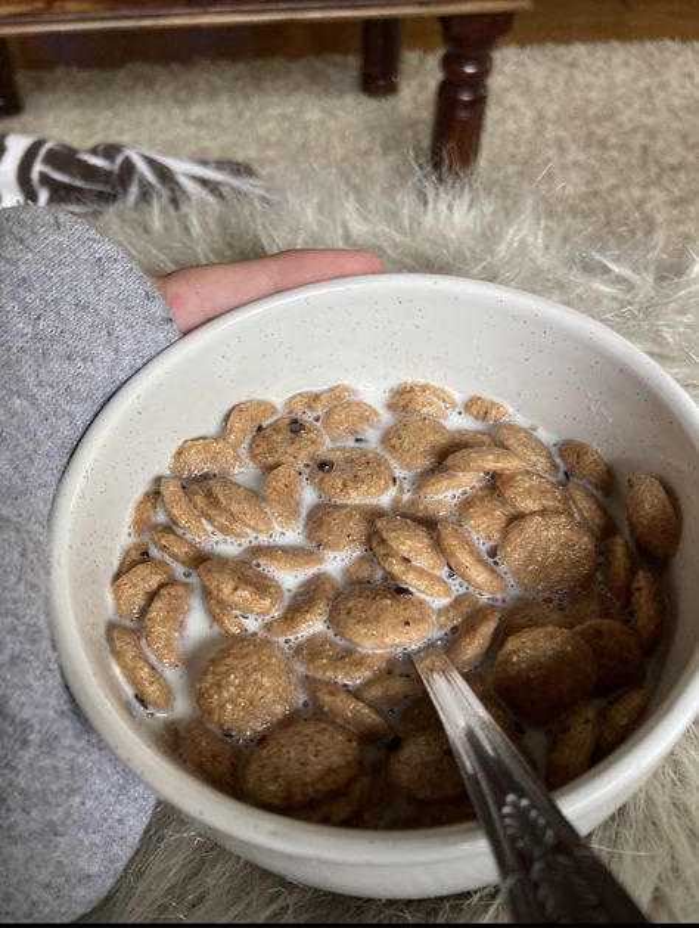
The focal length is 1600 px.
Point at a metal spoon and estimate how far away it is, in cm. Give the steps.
Pixel: (522, 815)
Edges: (419, 655), (593, 924)
Span in pixels = √((593 − 419)² + (924 − 655)²) = 320 px
Real span ≈ 6.6 cm
Distance = focal length × real span ÷ span in pixels = 1600 × 6.6 ÷ 320 = 33.0 cm
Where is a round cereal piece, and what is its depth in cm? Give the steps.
Pixel: (301, 764)
Edges: (244, 787), (357, 742)
Span in pixels = √((357 − 244)² + (787 − 742)²) = 122 px
Real span ≈ 2.8 cm
Distance = focal length × real span ÷ span in pixels = 1600 × 2.8 ÷ 122 = 36.7 cm
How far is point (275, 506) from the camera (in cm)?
43.8
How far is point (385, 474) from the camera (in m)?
0.445
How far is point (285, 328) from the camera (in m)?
0.462
